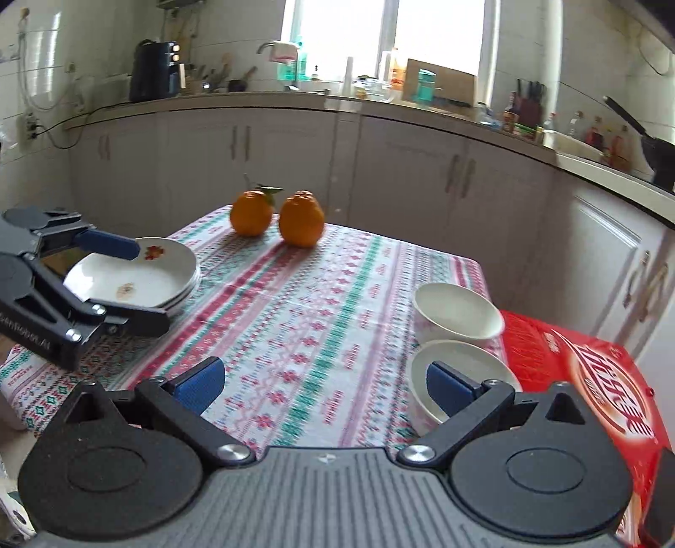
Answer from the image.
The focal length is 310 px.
**Question:** Between the tablecloth seen at [304, 329] and the oranges seen at [301, 221], which is at greater depth?
**Answer:** The oranges

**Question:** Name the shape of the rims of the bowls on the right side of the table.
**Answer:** Round

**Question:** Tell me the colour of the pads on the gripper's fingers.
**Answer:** The pads on the gripper's fingers are dark blue.

**Question:** Estimate depth: the bowls seen at [458, 312]. Give it in metres. Round it.
**Answer:** About 0.37 m

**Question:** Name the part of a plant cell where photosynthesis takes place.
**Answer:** The chloroplast

**Question:** Please estimate how far the spot at pixel [516, 350] lies from the bowls seen at [458, 312]. Give it in metres. Round it.
**Answer:** About 0.11 m

**Question:** What distance is there between the tablecloth seen at [304, 329] and the oranges seen at [301, 221]? Give it in metres. Round it.
**Answer:** About 0.21 m

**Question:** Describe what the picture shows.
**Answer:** A robot gripper faces a kitchen table with a patterned cloth, two oranges, white bowls and a stack of plates, with cabinets and a cluttered counter behind it.

